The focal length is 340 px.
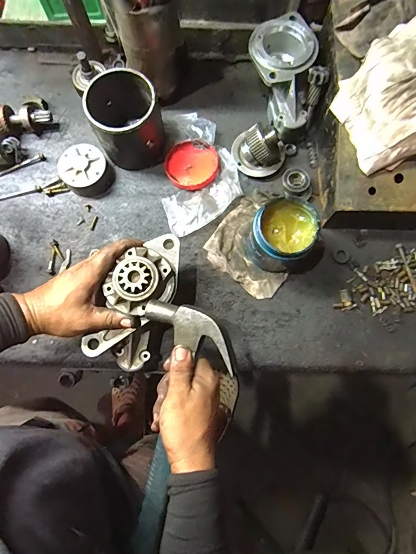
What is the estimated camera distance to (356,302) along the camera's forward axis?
1.787 ft

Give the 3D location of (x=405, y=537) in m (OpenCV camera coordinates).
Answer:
(0.713, 0.940, 1.239)

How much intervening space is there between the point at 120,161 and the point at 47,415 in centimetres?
50.1

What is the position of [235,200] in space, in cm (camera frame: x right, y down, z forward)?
(4.6, -12.9, 56.9)

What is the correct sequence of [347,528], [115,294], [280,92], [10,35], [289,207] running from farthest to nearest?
1. [347,528]
2. [10,35]
3. [280,92]
4. [289,207]
5. [115,294]

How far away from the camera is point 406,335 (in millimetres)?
531

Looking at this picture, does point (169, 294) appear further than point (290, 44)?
No

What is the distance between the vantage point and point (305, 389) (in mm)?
1338

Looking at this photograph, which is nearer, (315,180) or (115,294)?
(115,294)

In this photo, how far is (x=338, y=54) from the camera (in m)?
0.510

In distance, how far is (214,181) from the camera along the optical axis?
579 mm

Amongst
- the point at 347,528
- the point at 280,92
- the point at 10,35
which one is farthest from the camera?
the point at 347,528

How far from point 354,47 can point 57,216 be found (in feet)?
1.768

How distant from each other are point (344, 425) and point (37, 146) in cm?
134.6

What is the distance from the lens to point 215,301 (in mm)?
551

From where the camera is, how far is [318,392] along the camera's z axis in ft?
4.375

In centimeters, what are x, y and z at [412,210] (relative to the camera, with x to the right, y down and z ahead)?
(30.1, -9.9, 49.7)

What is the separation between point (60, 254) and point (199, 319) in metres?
0.294

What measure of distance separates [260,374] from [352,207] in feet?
3.148

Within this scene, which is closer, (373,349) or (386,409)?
(373,349)

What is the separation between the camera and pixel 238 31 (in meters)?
0.603

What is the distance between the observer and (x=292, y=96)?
0.540m

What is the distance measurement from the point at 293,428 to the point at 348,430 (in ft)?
0.673
